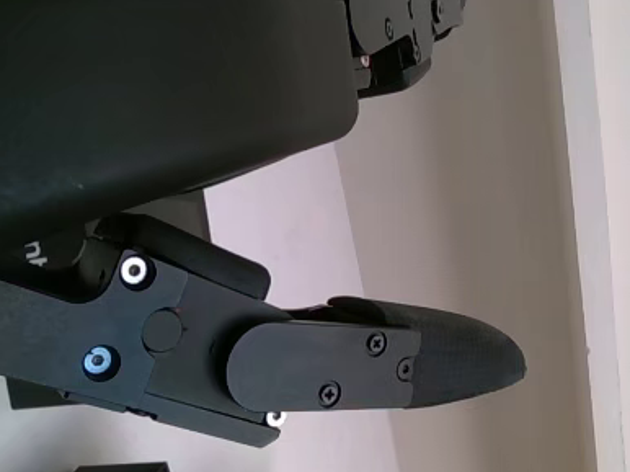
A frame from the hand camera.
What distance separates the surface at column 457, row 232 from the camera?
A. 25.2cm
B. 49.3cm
B. 49.3cm
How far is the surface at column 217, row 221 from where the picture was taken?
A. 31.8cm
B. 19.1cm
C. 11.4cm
A. 31.8cm
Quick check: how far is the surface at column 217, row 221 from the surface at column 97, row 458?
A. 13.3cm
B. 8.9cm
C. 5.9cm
A. 13.3cm
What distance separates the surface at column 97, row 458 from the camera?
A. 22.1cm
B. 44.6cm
A. 22.1cm
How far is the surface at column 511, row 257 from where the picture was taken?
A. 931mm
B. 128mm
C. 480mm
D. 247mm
C. 480mm
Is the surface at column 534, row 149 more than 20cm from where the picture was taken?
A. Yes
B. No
A. Yes
